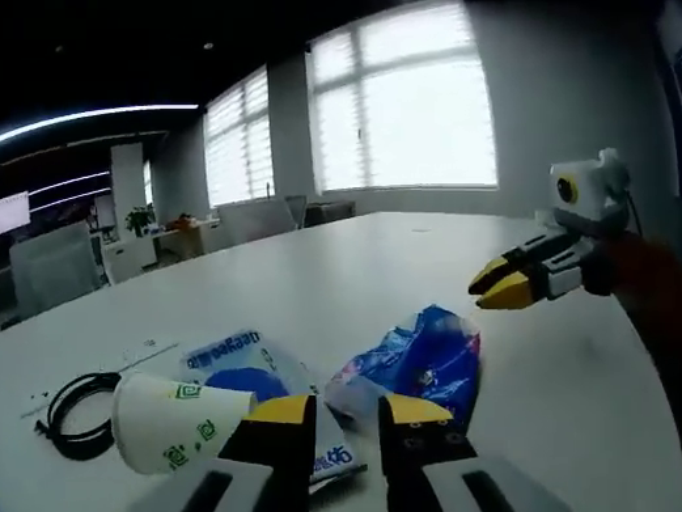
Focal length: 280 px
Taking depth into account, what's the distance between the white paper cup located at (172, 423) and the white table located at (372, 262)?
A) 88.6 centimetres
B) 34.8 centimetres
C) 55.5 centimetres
C
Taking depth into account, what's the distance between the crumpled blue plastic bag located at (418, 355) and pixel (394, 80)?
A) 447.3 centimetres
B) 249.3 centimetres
B
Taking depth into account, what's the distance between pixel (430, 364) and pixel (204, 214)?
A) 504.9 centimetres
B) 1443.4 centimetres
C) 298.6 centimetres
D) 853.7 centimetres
A
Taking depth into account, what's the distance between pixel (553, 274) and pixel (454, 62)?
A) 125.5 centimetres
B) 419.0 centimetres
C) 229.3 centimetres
C
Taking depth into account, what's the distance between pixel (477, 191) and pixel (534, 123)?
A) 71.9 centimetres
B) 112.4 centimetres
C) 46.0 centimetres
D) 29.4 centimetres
A
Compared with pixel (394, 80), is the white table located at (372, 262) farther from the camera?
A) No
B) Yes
A
